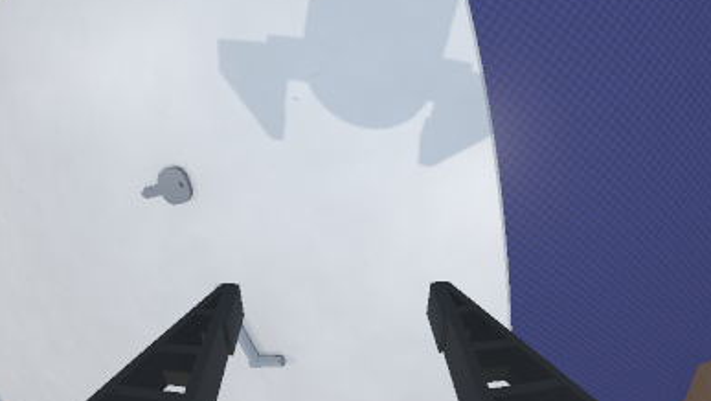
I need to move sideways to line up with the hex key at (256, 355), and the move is 0.062 metres to the left.
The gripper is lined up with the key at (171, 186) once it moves 0.107 metres to the left and 0.004 metres up.
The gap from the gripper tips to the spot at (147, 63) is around 0.188 metres.
